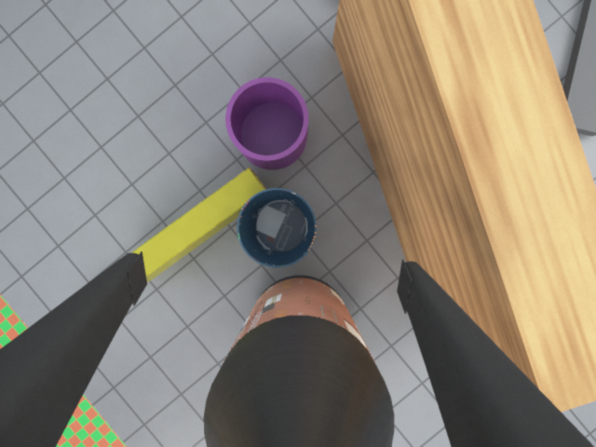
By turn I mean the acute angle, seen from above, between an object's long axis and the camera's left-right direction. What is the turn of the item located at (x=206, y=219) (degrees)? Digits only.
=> 36
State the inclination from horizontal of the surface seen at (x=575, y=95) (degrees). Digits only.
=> 0
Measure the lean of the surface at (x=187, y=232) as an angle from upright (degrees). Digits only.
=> 90
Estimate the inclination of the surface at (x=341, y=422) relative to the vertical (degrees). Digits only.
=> 28
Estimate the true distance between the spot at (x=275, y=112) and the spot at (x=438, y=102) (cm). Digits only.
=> 15.5
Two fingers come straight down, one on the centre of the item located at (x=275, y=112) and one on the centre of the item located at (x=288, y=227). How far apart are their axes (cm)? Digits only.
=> 6.5
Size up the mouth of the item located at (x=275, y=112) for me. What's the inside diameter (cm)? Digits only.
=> 4.3
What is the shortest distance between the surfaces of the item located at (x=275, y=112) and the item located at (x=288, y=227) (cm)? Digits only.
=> 1.8
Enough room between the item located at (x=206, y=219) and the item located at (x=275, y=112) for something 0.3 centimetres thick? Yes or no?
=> Yes.
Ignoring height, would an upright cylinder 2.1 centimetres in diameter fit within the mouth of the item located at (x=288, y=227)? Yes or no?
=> Yes.
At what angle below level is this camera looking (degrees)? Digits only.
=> 89
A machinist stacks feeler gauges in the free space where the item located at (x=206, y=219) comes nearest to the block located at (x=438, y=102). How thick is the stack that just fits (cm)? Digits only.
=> 7.5
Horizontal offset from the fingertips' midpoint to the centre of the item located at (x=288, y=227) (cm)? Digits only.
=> 1.7
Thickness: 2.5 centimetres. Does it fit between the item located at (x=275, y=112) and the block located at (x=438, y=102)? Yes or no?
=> Yes.
